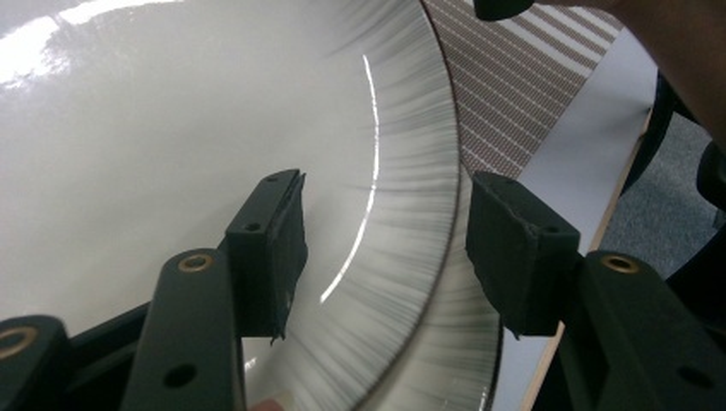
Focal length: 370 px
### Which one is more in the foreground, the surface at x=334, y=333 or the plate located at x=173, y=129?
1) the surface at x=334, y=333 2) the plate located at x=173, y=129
1

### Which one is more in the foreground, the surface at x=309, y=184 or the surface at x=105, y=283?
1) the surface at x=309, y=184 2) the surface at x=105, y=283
2

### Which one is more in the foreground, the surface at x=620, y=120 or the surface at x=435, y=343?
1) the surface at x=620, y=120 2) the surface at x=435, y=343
2

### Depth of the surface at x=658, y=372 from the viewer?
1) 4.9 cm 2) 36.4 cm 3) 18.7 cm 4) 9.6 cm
1

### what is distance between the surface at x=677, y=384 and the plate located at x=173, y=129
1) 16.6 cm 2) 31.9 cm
1

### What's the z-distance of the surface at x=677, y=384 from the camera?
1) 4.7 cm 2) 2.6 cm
1

